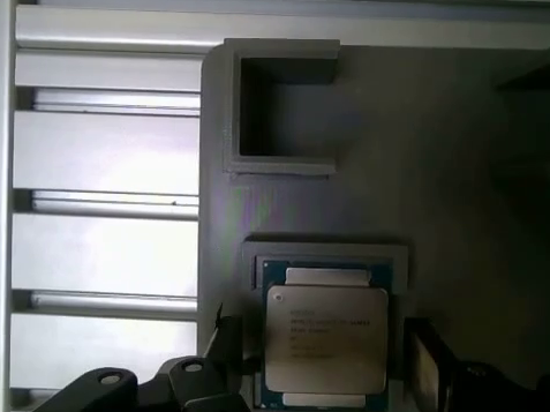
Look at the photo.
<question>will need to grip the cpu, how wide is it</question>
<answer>4.3 cm</answer>
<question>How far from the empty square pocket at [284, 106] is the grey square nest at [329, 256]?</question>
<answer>5.6 cm</answer>
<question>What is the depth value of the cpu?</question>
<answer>15.6 cm</answer>
